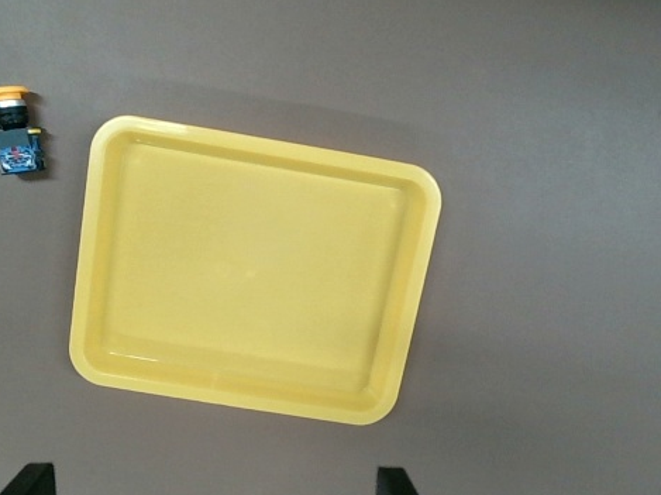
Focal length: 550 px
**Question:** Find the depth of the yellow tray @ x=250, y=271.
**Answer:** Looks like 55.3 cm.

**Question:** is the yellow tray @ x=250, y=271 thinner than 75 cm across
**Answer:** Yes.

